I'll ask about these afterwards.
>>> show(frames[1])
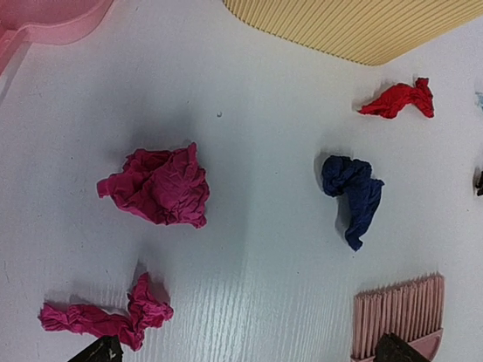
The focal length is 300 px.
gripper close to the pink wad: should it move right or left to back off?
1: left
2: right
2
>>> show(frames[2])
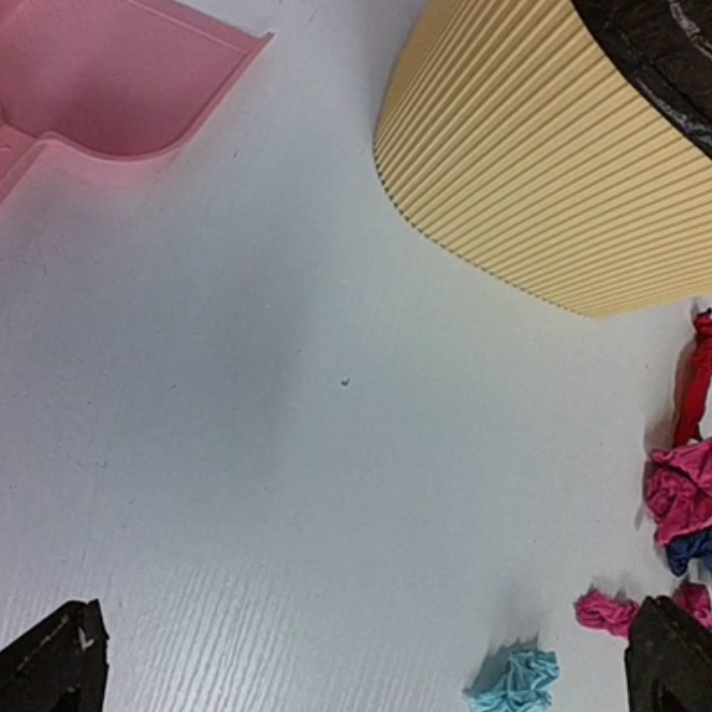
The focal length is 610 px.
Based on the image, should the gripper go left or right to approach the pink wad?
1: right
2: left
1
